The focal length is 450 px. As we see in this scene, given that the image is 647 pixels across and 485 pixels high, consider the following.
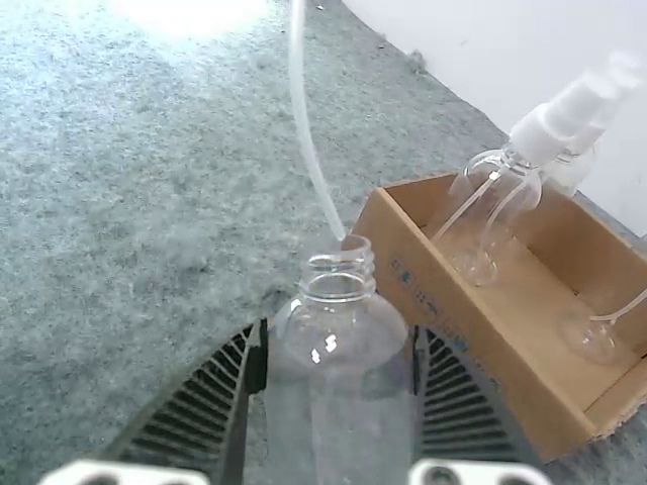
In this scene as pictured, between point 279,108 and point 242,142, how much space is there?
0.060m

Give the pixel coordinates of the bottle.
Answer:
[339, 345]

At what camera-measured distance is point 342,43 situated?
48.4cm

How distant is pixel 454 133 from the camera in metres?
0.432

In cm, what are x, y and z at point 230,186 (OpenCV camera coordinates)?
(-6.3, -3.6, 28.4)

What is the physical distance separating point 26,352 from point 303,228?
151 millimetres

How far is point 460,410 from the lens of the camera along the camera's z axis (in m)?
0.095

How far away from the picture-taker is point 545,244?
1.094ft

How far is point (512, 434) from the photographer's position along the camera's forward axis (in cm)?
8.5

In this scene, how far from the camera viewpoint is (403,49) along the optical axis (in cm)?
53.8

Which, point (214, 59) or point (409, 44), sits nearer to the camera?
point (214, 59)

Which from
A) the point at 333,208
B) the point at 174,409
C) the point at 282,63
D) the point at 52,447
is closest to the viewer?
the point at 174,409

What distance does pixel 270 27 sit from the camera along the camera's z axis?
1.468 feet

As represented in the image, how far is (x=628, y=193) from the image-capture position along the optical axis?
427 mm

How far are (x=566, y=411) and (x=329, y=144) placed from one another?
0.779ft

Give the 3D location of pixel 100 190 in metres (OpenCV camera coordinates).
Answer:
(-0.128, -0.029, 0.252)

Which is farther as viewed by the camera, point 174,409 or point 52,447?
point 52,447

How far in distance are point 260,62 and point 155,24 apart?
89mm
